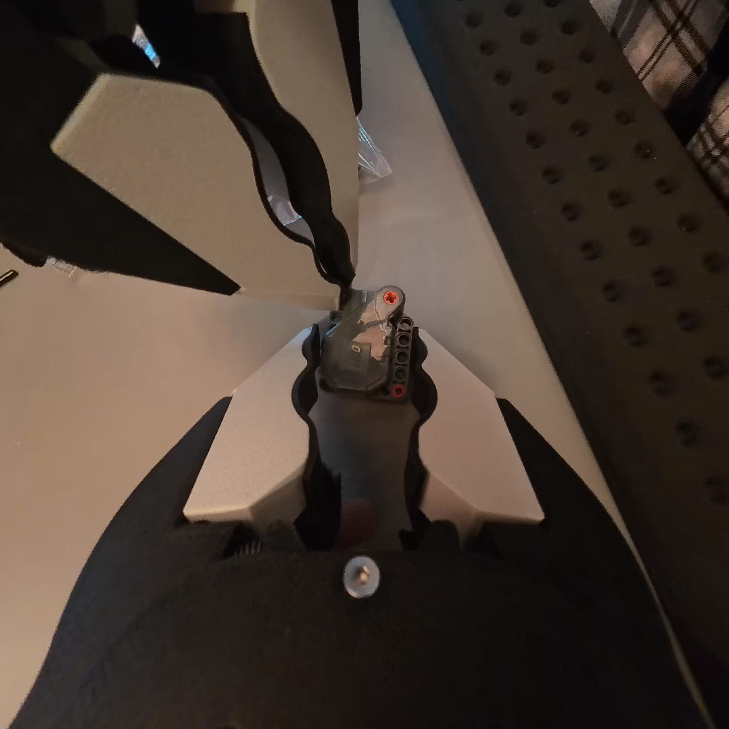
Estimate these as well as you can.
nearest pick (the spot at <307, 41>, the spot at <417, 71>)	spot at <307, 41>
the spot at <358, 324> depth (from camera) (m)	0.134
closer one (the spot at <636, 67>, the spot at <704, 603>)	spot at <704, 603>
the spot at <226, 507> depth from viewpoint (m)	0.063
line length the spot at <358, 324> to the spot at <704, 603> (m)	0.170
